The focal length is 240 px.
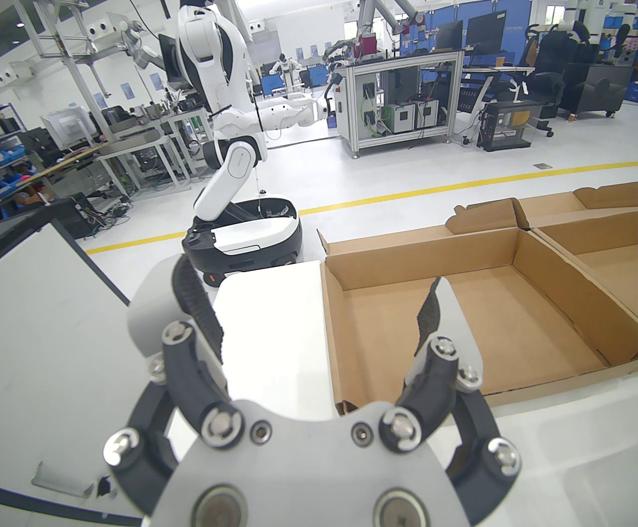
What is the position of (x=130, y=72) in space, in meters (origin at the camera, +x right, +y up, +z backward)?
(-3.071, 3.293, -3.734)

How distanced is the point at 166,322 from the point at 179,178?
434.8 centimetres

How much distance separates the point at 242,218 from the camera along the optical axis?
4.936 ft

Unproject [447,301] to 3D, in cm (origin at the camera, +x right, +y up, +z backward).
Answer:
(6.1, -1.6, -10.5)

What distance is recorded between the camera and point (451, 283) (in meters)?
0.378

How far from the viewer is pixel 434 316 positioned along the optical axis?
103mm

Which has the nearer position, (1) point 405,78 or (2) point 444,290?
(2) point 444,290

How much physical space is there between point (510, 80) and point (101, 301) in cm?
420.6

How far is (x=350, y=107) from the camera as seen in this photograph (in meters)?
2.663

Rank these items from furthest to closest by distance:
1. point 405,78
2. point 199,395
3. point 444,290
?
point 405,78 → point 444,290 → point 199,395

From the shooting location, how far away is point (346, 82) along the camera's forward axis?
2.554 meters

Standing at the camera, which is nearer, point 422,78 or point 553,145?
point 553,145

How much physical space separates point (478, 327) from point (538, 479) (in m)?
0.170

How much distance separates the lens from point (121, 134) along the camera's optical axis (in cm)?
334.2

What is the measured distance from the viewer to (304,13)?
13.000 feet

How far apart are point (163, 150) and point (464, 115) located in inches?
161.54

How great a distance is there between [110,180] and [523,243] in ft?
16.497

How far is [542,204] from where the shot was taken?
0.546m

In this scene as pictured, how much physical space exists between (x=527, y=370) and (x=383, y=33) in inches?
174.84

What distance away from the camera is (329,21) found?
13.197ft

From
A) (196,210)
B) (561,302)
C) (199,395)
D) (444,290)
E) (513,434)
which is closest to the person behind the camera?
(199,395)

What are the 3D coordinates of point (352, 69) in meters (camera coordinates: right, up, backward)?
(0.439, 2.071, -2.427)
